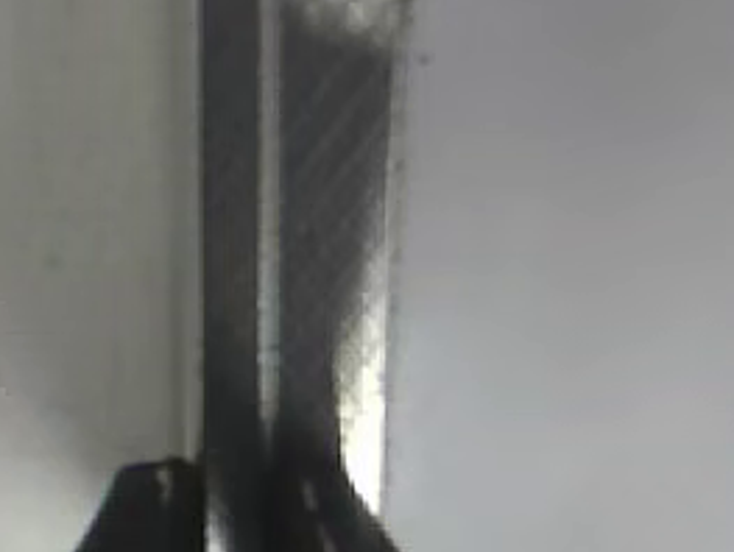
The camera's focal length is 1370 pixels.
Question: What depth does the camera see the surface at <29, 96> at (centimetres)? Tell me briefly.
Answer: The range from the camera to the surface at <29, 96> is 11.6 centimeters.

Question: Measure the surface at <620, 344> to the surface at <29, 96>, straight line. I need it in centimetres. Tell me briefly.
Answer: From the surface at <620, 344> to the surface at <29, 96> it is 6.1 centimeters.

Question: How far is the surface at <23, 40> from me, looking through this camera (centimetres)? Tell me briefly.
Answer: The depth of the surface at <23, 40> is 11.3 centimeters.

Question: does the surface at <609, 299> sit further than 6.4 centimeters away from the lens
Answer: yes

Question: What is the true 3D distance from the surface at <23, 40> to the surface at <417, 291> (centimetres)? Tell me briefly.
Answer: Going straight from the surface at <23, 40> to the surface at <417, 291> covers 4.2 centimeters.

